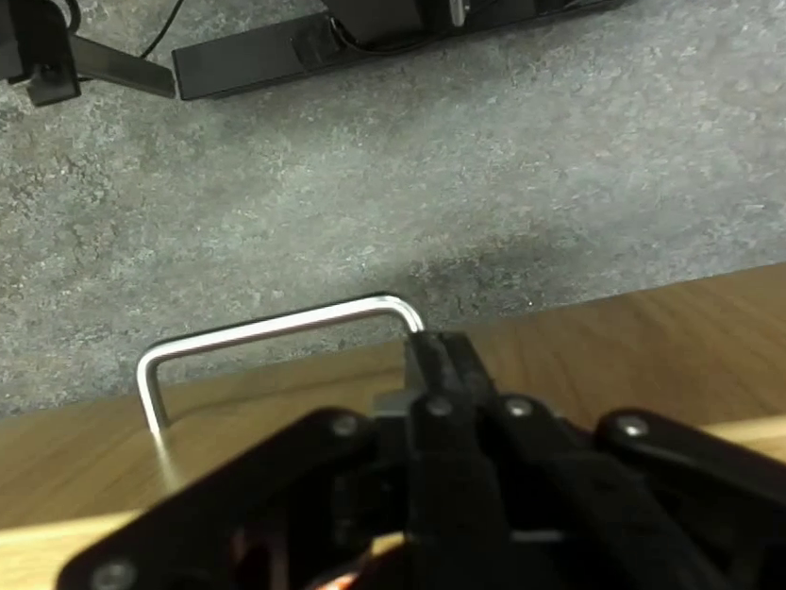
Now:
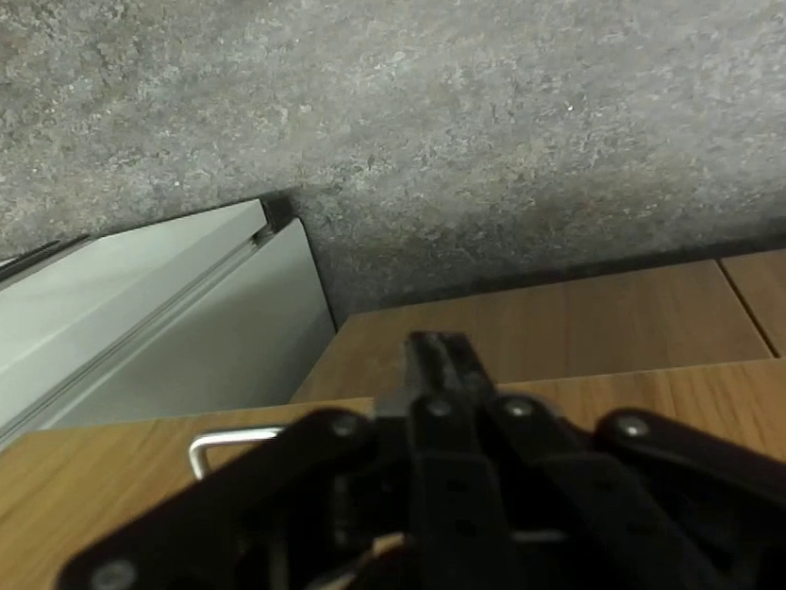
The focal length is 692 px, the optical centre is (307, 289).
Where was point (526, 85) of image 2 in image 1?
[489, 281]
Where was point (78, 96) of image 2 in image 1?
[49, 273]
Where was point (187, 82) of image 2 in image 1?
[161, 264]
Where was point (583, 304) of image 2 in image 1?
hidden
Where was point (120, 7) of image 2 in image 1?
[100, 192]
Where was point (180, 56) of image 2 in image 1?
[156, 240]
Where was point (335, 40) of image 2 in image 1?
[308, 232]
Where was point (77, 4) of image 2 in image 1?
[57, 188]
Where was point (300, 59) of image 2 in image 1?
[274, 248]
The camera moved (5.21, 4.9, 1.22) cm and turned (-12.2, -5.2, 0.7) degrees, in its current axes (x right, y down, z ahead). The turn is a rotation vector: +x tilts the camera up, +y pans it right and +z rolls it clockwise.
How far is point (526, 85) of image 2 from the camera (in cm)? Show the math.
In image 1: (489, 281)
Lens distortion: small
With the camera's turn undone = (489, 281) rotated by (12.2, 5.2, -0.7) degrees = (563, 126)
Parallax in y = 126 - 85 = 41 px
Pixels from centre = 126 - 289 = -163 px
Depth = (focal length * move down - pixels from centre * move ahead) / parallax = (692 * 4.9 - (-163) * 1.22) / 41 = (3390.8 - (-198.86)) / 41 = 3589.66 / 41 = 87.6 cm
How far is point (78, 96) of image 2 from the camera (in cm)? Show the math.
In image 1: (49, 273)
Lens distortion: small
With the camera's turn undone = (49, 273) rotated by (12.2, 5.2, -0.7) degrees = (112, 128)
Parallax in x = 112 - 78 = 34 px
Pixels from centre = 112 - 307 = -195 px
Depth = (focal length * move right - pixels from centre * move ahead) / parallax = (692 * 5.21 - (-195) * 1.22) / 34 = (3605.32 - (-237.9)) / 34 = 3843.22 / 34 = 113.0 cm
